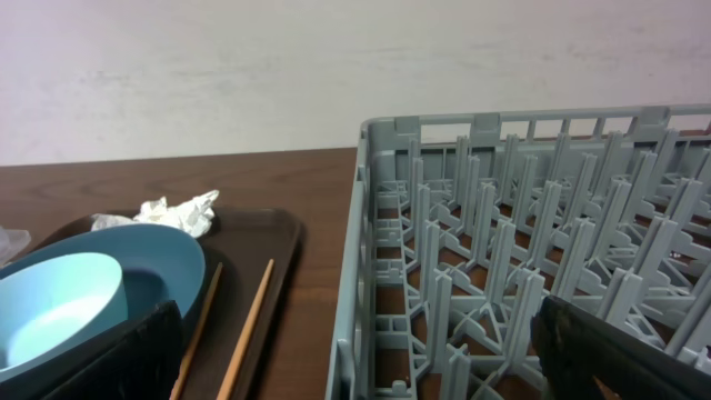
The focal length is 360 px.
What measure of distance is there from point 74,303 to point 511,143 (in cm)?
46.8

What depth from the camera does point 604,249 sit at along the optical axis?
316 mm

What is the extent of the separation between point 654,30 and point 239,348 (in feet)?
2.182

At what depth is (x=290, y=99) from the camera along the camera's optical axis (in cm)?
57.4

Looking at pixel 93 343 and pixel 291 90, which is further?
pixel 291 90

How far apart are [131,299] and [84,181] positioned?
0.353m

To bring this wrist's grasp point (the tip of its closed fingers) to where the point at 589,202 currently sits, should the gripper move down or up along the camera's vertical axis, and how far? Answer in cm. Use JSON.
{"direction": "up", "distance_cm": 3.0}

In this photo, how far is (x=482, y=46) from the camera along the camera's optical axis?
0.524 m

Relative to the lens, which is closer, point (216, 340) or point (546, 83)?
point (216, 340)

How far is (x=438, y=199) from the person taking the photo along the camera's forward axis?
1.426 feet

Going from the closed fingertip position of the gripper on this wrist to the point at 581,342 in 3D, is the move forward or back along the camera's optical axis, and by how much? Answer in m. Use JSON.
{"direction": "back", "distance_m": 0.019}

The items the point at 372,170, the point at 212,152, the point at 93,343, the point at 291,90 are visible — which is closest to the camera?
the point at 93,343

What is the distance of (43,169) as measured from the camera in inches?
24.59

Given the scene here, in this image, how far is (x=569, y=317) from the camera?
0.080 metres

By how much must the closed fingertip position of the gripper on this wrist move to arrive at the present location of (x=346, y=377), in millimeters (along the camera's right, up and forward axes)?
(-3, -46, 68)

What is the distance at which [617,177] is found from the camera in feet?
1.324

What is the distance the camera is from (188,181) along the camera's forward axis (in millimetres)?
544

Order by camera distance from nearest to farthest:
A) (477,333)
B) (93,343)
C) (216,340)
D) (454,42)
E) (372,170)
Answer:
(93,343) < (477,333) < (216,340) < (372,170) < (454,42)

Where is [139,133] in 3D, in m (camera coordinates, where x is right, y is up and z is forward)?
(-0.363, 0.110, 0.611)

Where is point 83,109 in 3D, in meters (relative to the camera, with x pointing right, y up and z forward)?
(-0.445, 0.147, 0.592)

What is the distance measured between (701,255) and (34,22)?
2.819ft

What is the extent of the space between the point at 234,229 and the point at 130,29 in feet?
1.177

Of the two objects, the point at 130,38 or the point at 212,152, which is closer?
the point at 130,38

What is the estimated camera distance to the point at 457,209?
427 millimetres

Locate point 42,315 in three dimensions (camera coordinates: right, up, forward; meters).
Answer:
(-0.267, -0.101, 0.308)

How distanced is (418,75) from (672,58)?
369mm

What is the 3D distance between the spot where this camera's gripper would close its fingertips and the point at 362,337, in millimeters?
111
